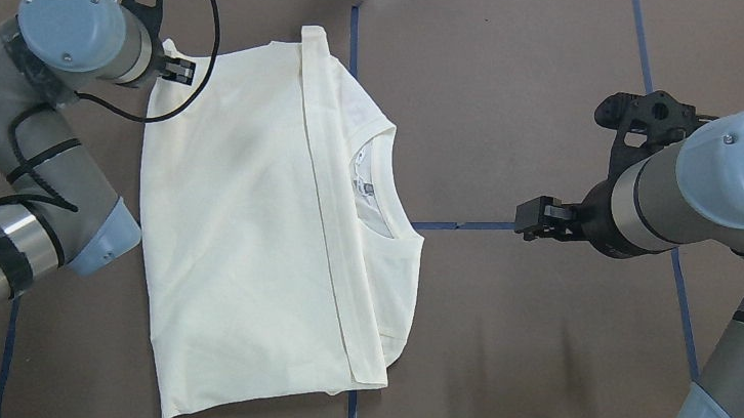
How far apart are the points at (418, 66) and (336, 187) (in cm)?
22.8
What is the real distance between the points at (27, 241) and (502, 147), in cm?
59.1
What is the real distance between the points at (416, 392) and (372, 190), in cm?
26.6
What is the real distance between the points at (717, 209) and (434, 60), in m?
0.605
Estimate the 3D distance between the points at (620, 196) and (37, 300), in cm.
66.7
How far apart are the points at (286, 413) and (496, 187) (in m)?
0.392
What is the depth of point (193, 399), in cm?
79.4
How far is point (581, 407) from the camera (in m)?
0.822
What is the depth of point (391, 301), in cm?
85.5
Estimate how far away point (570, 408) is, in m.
0.821
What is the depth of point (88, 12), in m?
0.590
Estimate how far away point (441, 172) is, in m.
0.932
